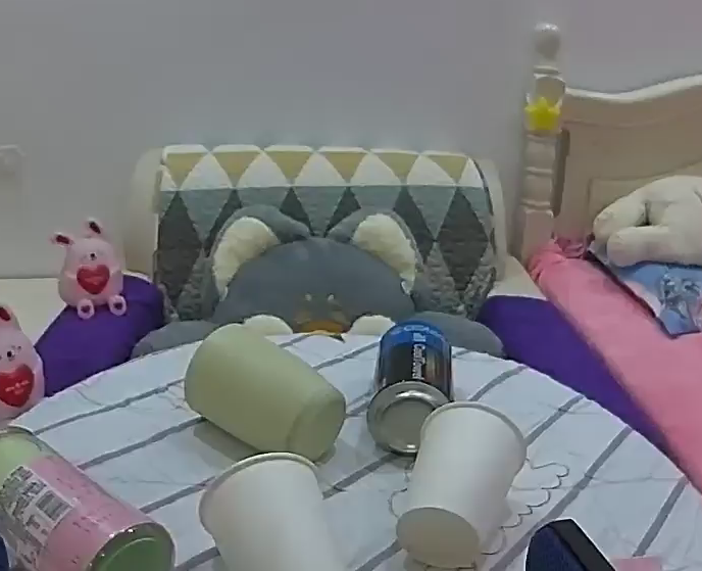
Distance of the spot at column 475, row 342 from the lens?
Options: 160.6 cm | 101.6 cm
101.6 cm

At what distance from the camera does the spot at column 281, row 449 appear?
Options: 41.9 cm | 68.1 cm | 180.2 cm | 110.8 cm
41.9 cm

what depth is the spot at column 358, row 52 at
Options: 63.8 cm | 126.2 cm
126.2 cm

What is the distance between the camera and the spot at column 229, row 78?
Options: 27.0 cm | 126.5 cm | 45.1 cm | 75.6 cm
126.5 cm

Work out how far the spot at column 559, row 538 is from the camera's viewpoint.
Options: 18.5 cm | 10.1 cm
10.1 cm

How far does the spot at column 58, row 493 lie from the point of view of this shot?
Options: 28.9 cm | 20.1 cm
28.9 cm

